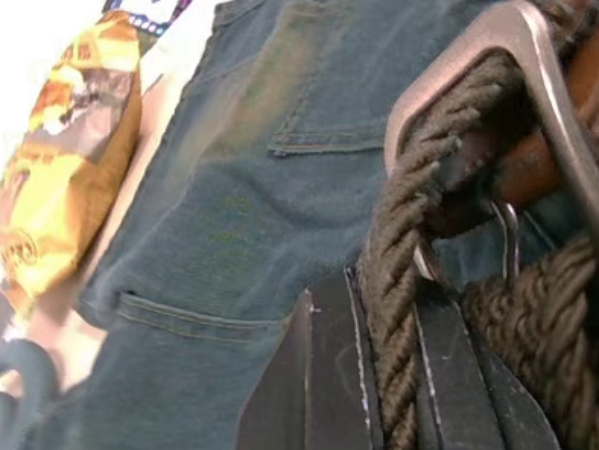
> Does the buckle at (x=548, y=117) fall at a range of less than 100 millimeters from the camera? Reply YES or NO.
YES
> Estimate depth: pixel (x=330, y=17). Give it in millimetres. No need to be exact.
Pixel (x=330, y=17) sits 309 millimeters from the camera.
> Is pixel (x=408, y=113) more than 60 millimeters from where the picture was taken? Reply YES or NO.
YES
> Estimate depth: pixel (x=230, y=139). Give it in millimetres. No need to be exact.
The photo places pixel (x=230, y=139) at a depth of 327 millimeters.
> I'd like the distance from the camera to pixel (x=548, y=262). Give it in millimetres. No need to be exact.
Pixel (x=548, y=262) is at a depth of 80 millimeters.
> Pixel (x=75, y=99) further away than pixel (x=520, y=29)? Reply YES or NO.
YES
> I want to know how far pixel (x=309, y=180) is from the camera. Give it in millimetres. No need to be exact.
The photo places pixel (x=309, y=180) at a depth of 242 millimeters.
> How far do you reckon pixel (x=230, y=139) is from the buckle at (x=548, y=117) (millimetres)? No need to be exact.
Pixel (x=230, y=139) and the buckle at (x=548, y=117) are 263 millimeters apart.
